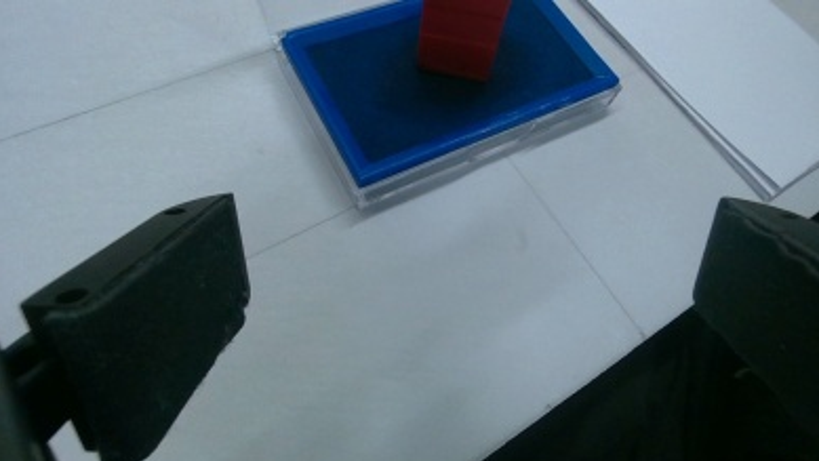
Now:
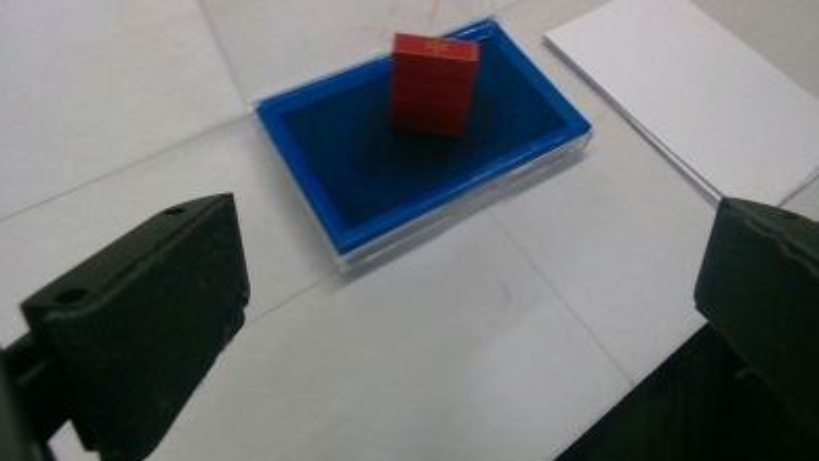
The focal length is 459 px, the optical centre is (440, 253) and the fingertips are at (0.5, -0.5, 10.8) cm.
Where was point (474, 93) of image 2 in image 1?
[503, 38]
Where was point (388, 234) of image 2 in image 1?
[408, 172]
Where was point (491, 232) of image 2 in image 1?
[512, 179]
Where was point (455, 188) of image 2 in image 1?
[479, 131]
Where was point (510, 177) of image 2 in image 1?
[534, 125]
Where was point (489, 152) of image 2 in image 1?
[514, 98]
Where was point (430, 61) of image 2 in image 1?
[461, 4]
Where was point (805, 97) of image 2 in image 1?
out of view
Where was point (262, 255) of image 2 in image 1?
[280, 185]
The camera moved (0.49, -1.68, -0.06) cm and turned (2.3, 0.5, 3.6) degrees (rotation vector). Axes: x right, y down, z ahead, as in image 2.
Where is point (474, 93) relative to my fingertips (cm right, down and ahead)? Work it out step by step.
In image 1: (503, 38)
Lens distortion: small
Corrected for the turn = (503, 38) rotated by (-2.3, -0.5, -3.6) degrees = (485, 57)
Disparity in y = 57 - 93 = -36 px
Pixels from centre = 57 - 253 = -196 px
Depth = (focal length * move down - pixels from centre * move ahead) / disparity = (459 * (-1.68) - (-196) * (-0.06)) / (-36) = (-771.12 - 11.76) / (-36) = -782.88 / (-36) = 21.7 cm
Right of the camera = (x - centre x) * depth / focal length = (474 - 440) * 21.7 / 459 = 1.6 cm
Down from the camera = (y - centre y) * depth / focal length = (93 - 253) * 21.7 / 459 = -7.6 cm
Offset = (right, down, depth) - fingertips = (1.6, -7.6, 21.7) - (0.5, -0.5, 10.8) = (1.1, -7.1, 10.9) cm
Between the fingers? no
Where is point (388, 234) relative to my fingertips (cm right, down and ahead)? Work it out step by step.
In image 1: (408, 172)
Lens distortion: small
Corrected for the turn = (408, 172) rotated by (-2.3, -0.5, -3.6) degrees = (400, 193)
Disparity in y = 193 - 234 = -41 px
Pixels from centre = 193 - 253 = -60 px
Depth = (focal length * move down - pixels from centre * move ahead) / disparity = (459 * (-1.68) - (-60) * (-0.06)) / (-41) = (-771.12 - 3.6) / (-41) = -774.72 / (-41) = 18.9 cm
Right of the camera = (x - centre x) * depth / focal length = (388 - 440) * 18.9 / 459 = -2.1 cm
Down from the camera = (y - centre y) * depth / focal length = (234 - 253) * 18.9 / 459 = -0.8 cm
Offset = (right, down, depth) - fingertips = (-2.1, -0.8, 18.9) - (0.5, -0.5, 10.8) = (-2.6, -0.3, 8.1) cm
Between the fingers? no
